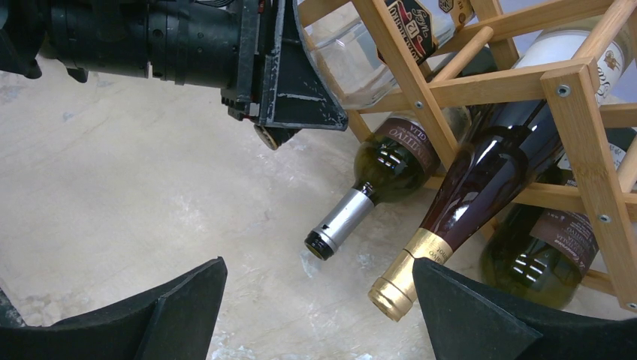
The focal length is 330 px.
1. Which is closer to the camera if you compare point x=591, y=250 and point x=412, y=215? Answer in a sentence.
Pretty sure it's point x=591, y=250.
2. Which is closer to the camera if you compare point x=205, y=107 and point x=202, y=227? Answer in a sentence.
Pretty sure it's point x=202, y=227.
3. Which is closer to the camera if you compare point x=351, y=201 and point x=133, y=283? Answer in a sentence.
Pretty sure it's point x=351, y=201.
